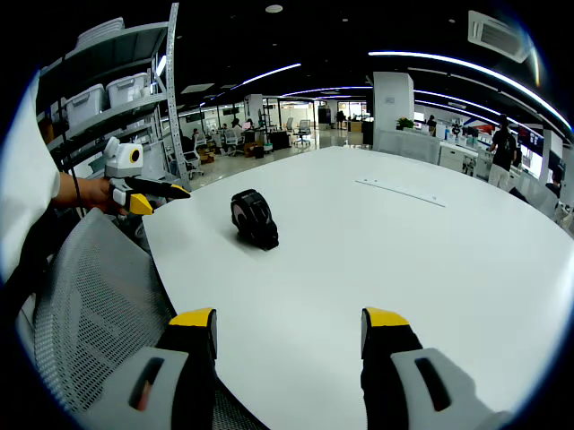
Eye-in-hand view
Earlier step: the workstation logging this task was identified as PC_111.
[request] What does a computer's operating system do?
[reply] It manages the computer's hardware and lets other programs run on it.
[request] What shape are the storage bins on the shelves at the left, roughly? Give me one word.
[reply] Rectangular
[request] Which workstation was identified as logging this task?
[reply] PC_111
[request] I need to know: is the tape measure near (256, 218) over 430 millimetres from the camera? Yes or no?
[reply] No.
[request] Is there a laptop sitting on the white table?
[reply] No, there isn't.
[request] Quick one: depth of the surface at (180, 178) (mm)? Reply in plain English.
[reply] Close to 961 millimetres.
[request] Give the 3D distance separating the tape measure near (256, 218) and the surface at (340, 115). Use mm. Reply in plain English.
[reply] It comes to 5874 millimetres.
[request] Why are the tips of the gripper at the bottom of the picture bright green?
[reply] They aren't green; the tips of the gripper at the bottom are yellow.
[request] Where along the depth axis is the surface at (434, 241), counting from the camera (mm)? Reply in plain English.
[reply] Depth: 284 millimetres.
